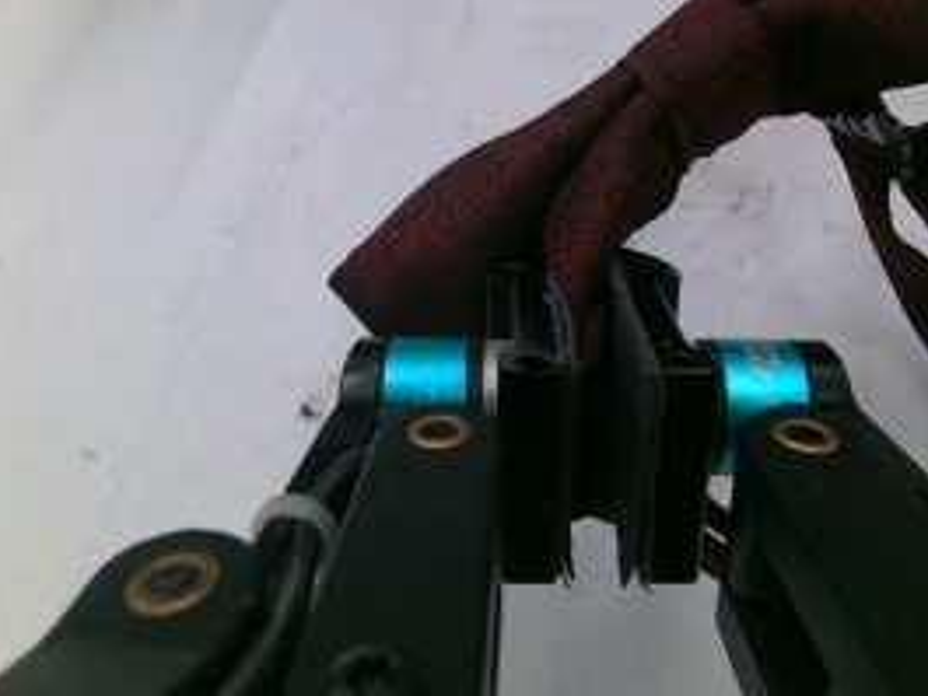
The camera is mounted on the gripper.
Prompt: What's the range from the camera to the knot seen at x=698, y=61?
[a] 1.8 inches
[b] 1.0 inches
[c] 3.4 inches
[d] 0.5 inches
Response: c

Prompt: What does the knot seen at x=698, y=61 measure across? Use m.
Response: 0.013 meters

